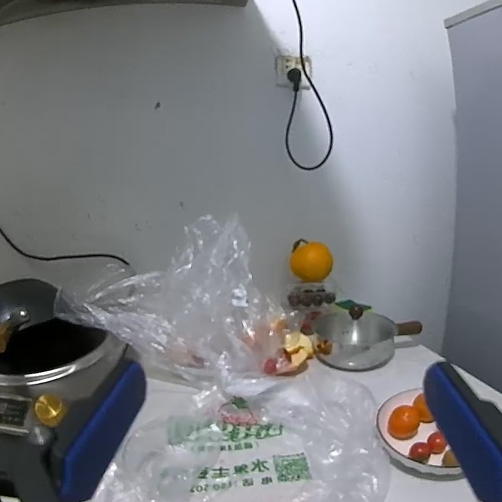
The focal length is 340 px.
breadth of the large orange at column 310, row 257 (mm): 93
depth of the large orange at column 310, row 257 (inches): 29.1
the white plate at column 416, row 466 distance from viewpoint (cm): 32.2
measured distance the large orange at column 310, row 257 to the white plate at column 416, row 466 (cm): 49.4
